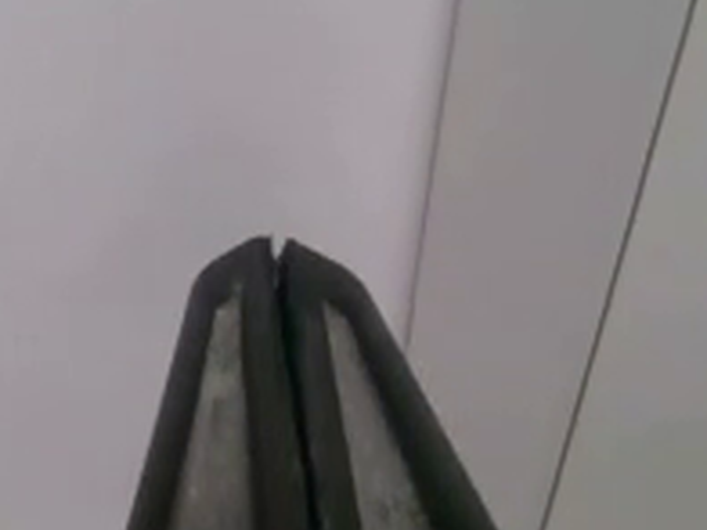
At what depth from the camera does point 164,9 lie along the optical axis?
20.09 inches

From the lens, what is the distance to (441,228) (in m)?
0.558

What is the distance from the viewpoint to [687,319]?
39.6 cm

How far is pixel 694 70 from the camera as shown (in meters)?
0.338

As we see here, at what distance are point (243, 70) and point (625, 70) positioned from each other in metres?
0.217

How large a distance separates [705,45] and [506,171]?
14.1 cm

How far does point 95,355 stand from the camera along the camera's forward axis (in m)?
0.606

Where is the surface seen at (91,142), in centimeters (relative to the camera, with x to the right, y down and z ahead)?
(-12.4, -5.7, 53.8)

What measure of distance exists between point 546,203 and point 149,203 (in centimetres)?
21.0

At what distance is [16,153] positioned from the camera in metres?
0.532

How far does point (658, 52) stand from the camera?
34.1cm

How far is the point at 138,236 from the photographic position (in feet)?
1.869

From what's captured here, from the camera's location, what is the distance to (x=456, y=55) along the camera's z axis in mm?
529

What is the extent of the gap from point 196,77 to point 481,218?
143mm

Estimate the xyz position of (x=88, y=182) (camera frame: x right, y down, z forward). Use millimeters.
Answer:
(-128, -40, 548)

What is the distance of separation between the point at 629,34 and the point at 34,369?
1.212 feet

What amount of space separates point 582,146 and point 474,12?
0.404 ft

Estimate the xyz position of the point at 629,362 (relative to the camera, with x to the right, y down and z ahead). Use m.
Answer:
(0.089, 0.033, 0.403)
